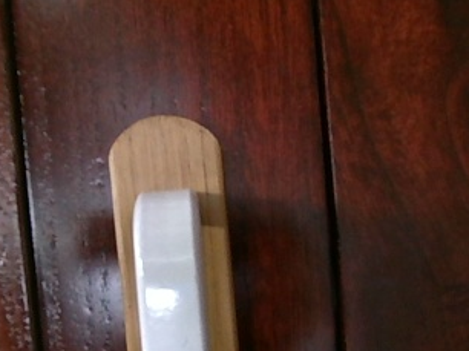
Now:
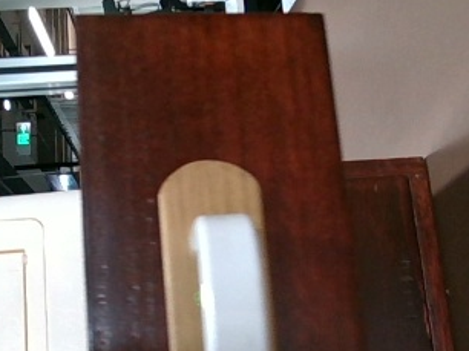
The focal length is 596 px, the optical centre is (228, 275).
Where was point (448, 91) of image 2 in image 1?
out of view
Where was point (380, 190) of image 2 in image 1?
out of view
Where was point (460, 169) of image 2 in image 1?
out of view
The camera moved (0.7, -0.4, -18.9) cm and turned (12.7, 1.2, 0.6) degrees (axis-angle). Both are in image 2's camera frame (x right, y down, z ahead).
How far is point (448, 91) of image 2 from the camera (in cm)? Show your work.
In image 1: out of view, so can't triangulate
Estimated depth ~ 32.8 cm
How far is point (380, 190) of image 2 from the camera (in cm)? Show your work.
In image 1: out of view, so can't triangulate
Estimated depth ~ 35.9 cm
